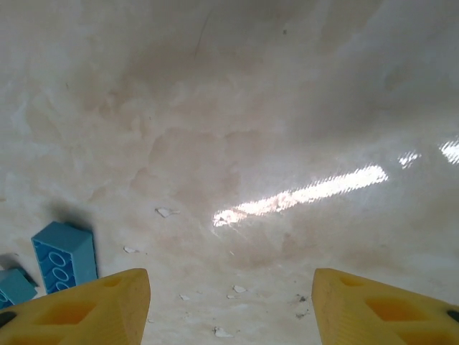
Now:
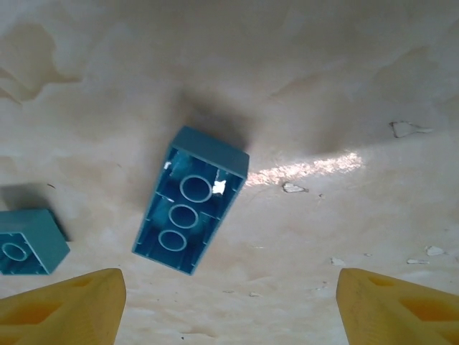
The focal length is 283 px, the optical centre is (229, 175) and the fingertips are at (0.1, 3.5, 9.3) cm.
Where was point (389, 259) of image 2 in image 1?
[215, 295]
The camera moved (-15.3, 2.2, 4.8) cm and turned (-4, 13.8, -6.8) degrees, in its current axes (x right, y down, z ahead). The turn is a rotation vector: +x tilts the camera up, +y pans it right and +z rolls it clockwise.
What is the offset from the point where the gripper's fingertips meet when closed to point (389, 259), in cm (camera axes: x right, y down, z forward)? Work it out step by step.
Match in image 1: (215, 295)
Lens distortion: small
With the camera's turn undone = (215, 295) rotated by (4, -13.8, 6.8) degrees = (132, 271)
Parallax in x = 132 - 389 = -257 px
Pixels from centre = 132 - 229 = -97 px
Depth = (focal length * move right - pixels from centre * move ahead) / parallax = (283 * (-15.3) - (-97) * 4.8) / (-257) = (-4329.9 - (-465.6)) / (-257) = -3864.3 / (-257) = 15.0 cm
Right of the camera = (x - centre x) * depth / focal length = (389 - 229) * 15.0 / 283 = 8.5 cm
Down from the camera = (y - centre y) * depth / focal length = (259 - 175) * 15.0 / 283 = 4.5 cm
Offset = (right, down, depth) - fingertips = (8.5, 4.5, 15.0) - (0.1, 3.5, 9.3) = (8.4, 1.0, 5.7) cm
Between the fingers? no
